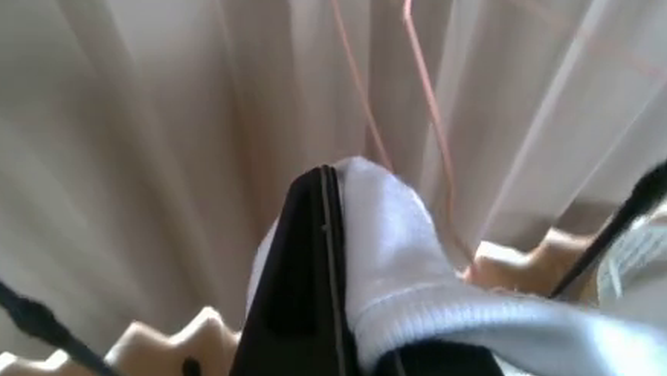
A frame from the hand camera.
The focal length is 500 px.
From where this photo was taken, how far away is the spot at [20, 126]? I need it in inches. Somewhere near 24.5 in.
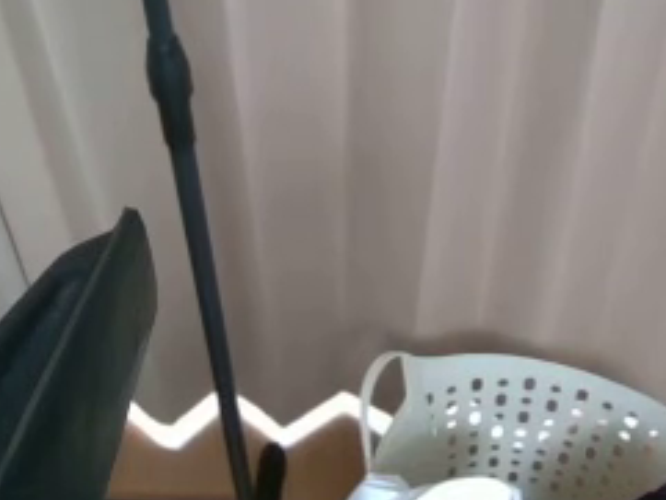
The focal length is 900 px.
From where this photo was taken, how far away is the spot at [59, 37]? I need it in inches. Somewhere near 38.5 in.
